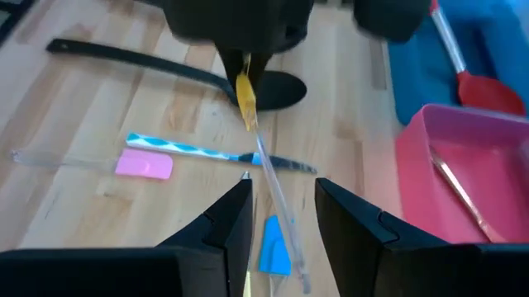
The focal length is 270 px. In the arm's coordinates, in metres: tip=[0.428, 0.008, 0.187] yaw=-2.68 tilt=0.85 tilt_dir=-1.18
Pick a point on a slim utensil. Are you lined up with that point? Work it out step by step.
Slim utensil: at (493, 235)
Going straight down, the gripper lands at: (257, 251)
Gap right in the picture ~ 0.283 m
Gap up in the picture ~ 0.022 m
Picture right, in the arm's axes = (cos(yaw), sin(yaw)) = (cos(-2.68), sin(-2.68)) = (-0.895, -0.445)
Picture up, in the arm's axes = (-sin(yaw), cos(yaw)) = (0.445, -0.895)
Move = gap right * picture right + gap up * picture up = 0.283 * (-0.895, -0.445) + 0.022 * (0.445, -0.895) = (-0.243, -0.146) m
Goal = tip + move = (0.428, 0.008) + (-0.243, -0.146) = (0.185, -0.138) m
Distance to move = sqrt((-0.243)**2 + (-0.146)**2) = 0.283 m
Lined up (within 0.02 m)? 0.283 >= 0.02, so no
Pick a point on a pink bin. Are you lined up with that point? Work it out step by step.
Pink bin: at (474, 136)
Going straight down, the gripper lands at: (257, 251)
Gap right in the picture ~ 0.290 m
Gap up in the picture ~ 0.147 m
Picture right, in the arm's axes = (cos(yaw), sin(yaw)) = (cos(-2.68), sin(-2.68)) = (-0.895, -0.445)
Picture up, in the arm's axes = (-sin(yaw), cos(yaw)) = (0.445, -0.895)
Move = gap right * picture right + gap up * picture up = 0.290 * (-0.895, -0.445) + 0.147 * (0.445, -0.895) = (-0.194, -0.261) m
Goal = tip + move = (0.428, 0.008) + (-0.194, -0.261) = (0.234, -0.253) m
Distance to move = sqrt((-0.194)**2 + (-0.261)**2) = 0.325 m
Lined up (within 0.02 m)? 0.325 >= 0.02, so no
